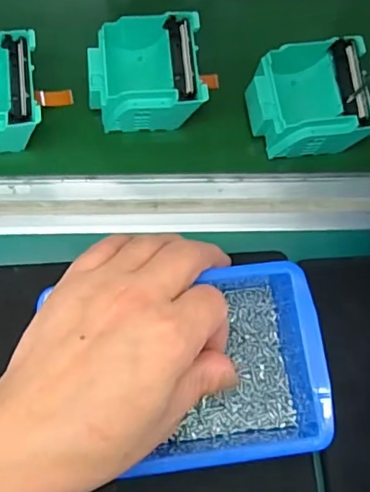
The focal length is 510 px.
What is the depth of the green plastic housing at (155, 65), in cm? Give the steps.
Edges: (88, 87), (208, 87)
Actual size ≈ 8.7 cm
Size in pixels = 208 - 88 = 120 px
Distance = focal length × actual size / size in pixels = 510 × 8.7 / 120 = 37.0 cm
